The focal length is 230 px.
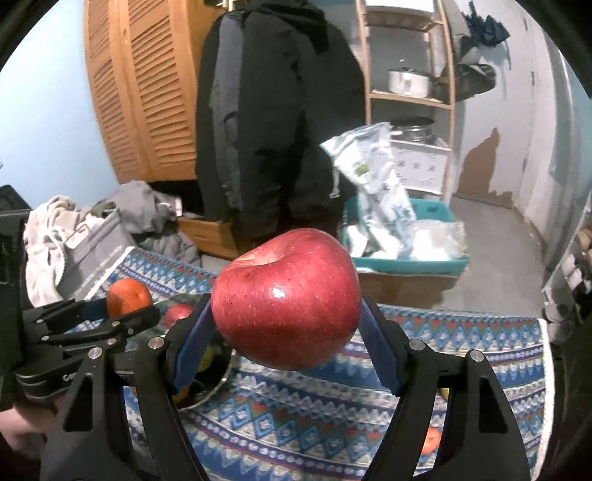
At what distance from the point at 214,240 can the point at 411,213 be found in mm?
807

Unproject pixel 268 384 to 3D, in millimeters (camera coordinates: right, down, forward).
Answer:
(-26, 217, 290)

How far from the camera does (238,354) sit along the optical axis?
0.354 meters

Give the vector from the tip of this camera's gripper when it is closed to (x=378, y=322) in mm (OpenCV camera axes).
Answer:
(38, -1, -41)

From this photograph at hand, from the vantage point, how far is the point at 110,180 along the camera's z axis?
0.981 meters

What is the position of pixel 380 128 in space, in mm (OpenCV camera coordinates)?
(252, -297, 522)

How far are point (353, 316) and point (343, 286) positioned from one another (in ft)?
0.053

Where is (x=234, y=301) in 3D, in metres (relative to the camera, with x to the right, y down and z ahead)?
(-0.022, 0.026, 0.091)

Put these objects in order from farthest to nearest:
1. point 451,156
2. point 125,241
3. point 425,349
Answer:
1. point 125,241
2. point 451,156
3. point 425,349

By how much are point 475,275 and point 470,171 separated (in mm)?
850

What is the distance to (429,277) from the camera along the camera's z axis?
50.0 centimetres

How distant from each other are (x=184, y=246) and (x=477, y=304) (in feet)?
4.457

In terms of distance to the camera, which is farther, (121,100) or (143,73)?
(121,100)

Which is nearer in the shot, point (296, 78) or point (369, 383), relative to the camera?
point (369, 383)

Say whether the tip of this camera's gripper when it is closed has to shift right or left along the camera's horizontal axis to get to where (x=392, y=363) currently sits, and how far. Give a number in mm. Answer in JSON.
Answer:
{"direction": "right", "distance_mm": 37}

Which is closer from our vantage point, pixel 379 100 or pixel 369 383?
pixel 369 383

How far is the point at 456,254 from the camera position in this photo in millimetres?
460

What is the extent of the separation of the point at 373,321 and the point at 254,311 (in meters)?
0.051

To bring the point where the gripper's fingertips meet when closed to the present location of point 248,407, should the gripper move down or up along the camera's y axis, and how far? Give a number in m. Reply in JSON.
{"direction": "down", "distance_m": 0.204}

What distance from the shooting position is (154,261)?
55.3 centimetres

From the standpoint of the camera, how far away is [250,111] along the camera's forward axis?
500mm

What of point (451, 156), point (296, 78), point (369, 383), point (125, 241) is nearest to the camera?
point (369, 383)

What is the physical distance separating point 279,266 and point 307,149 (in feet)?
1.828

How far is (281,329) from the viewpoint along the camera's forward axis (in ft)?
0.278

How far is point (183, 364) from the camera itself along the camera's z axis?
0.069 metres

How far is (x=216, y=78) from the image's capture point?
1.663 feet

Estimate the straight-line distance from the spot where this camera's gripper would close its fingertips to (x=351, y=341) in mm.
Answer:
278
